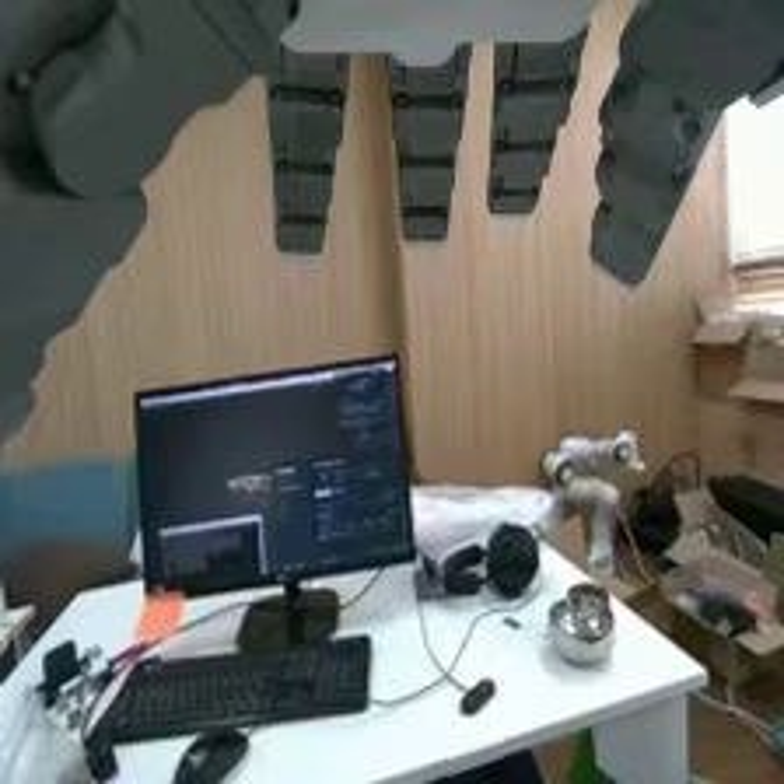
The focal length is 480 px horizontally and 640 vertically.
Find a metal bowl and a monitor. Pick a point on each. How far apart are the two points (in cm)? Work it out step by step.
Metal bowl: pixel (582, 624), depth ≈ 81.3 cm
Monitor: pixel (274, 477), depth ≈ 97.5 cm
Offset in the image plane ≈ 58.9 cm
Depth offset = 97.5 − 81.3 = 16.2 cm
Distance = √(offset in the image plane² + depth offset²) = √(58.9² + 16.2²) = 61.1 cm
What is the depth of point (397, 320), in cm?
273.0
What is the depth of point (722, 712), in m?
1.825
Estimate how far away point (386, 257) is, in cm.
275.7
